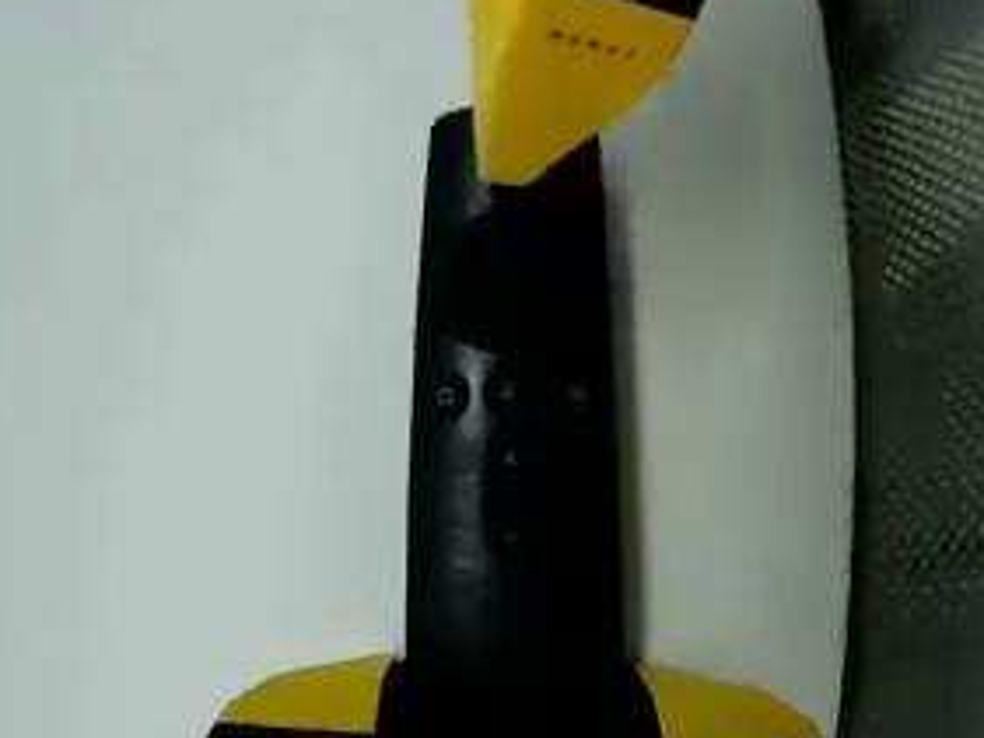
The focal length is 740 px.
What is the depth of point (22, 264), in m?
0.162
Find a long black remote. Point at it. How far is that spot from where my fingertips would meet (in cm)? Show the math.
Where the fingertips would meet: at (513, 580), depth ≈ 12.4 cm
Long black remote: at (516, 690), depth ≈ 10.3 cm
Ahead = object depth - fingertip depth = 10.3 - 12.4 = -2.1 cm
Right of the fingertips ≈ 0.1 cm
Down from the fingertips ≈ 1.0 cm
Straight-line distance = sqrt(ahead^2 + right^2 + down^2) = sqrt((-2.1)^2 + 0.1^2 + 1.0^2) = 2.3 cm
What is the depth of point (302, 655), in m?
0.125
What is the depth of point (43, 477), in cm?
13.8
